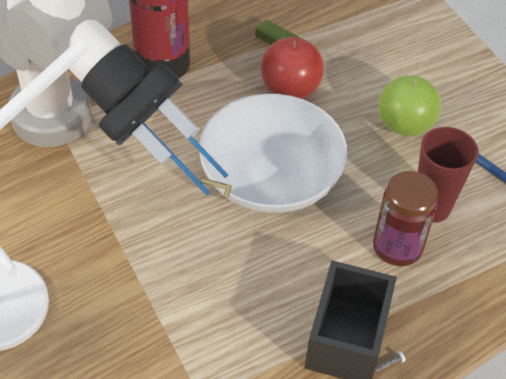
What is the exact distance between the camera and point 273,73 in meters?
1.229

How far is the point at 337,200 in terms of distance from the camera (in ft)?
3.857

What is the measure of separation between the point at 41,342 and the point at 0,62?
1.829 ft

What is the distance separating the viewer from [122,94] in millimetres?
1027

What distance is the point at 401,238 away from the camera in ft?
3.506

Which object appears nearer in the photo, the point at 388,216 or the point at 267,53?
the point at 388,216

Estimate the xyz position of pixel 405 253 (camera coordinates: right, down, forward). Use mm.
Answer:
(176, 73, 1090)

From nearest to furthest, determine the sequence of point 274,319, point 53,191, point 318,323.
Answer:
point 318,323
point 274,319
point 53,191

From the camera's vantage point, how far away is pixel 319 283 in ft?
3.614

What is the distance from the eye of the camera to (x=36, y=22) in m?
1.005

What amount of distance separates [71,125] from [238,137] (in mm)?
212

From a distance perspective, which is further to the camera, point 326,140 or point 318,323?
point 326,140

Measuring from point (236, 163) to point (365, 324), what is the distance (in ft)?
0.894

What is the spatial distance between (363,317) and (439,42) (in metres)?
0.476

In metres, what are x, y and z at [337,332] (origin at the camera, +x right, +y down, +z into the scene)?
(0.095, 0.159, 1.059)

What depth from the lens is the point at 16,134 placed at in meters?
1.226

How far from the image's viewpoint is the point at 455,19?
1.386m
